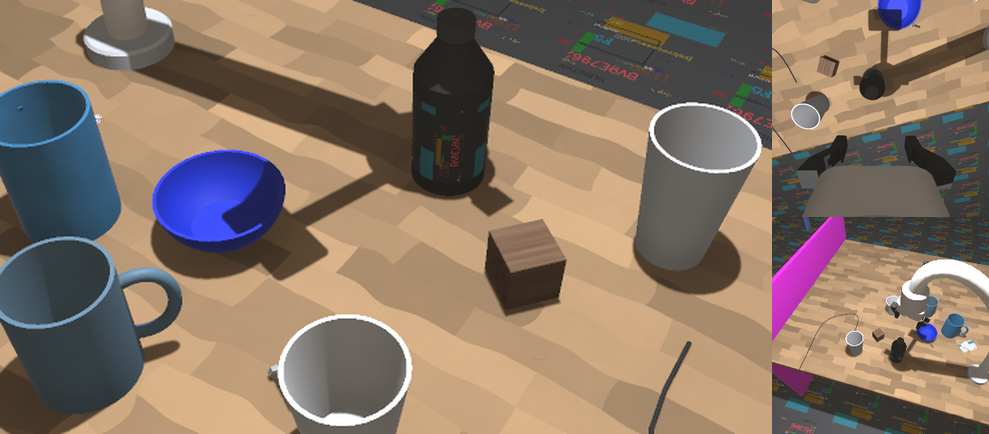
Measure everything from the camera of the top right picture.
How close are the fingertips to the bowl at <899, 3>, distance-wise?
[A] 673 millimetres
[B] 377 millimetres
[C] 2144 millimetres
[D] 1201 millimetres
B
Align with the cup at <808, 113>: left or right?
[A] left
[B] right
A
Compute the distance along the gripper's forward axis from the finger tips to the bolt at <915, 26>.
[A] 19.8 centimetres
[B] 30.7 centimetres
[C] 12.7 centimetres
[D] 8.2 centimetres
B
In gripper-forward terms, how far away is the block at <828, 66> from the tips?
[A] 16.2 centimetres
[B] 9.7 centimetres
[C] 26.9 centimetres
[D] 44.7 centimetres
C
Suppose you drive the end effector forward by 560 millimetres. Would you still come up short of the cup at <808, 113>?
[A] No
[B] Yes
A
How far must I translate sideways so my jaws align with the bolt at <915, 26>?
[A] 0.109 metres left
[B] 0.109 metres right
B
